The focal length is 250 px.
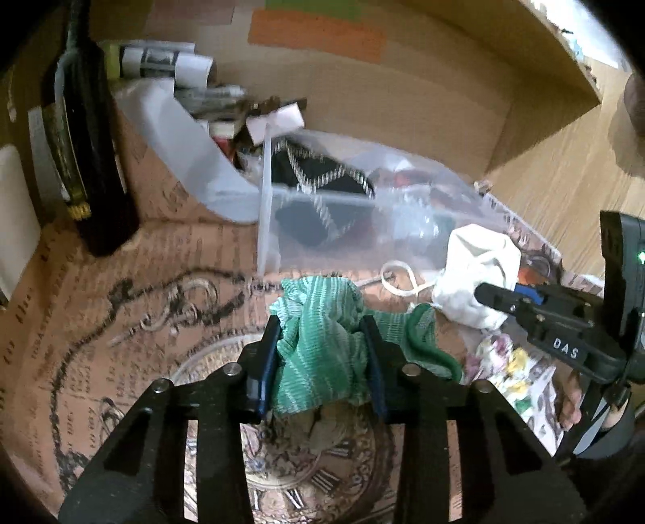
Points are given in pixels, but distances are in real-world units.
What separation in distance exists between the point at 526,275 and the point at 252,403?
38.0 cm

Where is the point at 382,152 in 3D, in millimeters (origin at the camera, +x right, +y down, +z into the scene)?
(80, -145, 299)

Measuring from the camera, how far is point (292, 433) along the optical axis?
107 mm

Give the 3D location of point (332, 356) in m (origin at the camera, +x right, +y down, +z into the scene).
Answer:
(0.004, 0.036, 0.089)

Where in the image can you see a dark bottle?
(88, 153)

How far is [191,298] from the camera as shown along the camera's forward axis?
164 millimetres

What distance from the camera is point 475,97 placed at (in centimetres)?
33.3

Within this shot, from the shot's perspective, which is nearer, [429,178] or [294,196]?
[294,196]

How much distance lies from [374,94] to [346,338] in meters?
0.392

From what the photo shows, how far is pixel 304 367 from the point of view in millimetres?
87

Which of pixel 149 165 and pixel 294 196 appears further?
pixel 149 165

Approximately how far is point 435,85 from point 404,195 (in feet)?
0.823

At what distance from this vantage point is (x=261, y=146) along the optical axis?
29.7cm

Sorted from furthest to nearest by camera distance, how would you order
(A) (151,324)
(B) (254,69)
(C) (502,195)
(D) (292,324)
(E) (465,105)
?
1. (C) (502,195)
2. (E) (465,105)
3. (B) (254,69)
4. (A) (151,324)
5. (D) (292,324)

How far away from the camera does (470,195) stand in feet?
0.886

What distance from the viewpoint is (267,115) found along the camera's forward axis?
0.882 ft

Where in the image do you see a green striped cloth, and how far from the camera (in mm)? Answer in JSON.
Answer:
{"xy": [318, 346], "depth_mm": 90}

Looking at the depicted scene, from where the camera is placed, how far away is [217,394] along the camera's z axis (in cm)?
6.3

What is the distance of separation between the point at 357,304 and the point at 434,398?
0.064 meters
